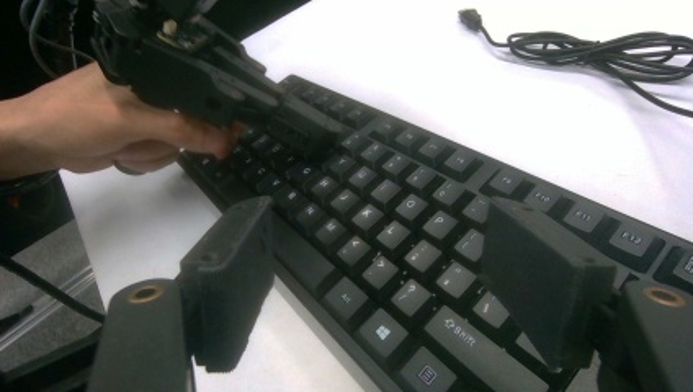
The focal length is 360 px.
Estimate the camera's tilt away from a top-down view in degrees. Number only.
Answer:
43
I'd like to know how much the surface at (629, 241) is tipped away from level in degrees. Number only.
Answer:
3
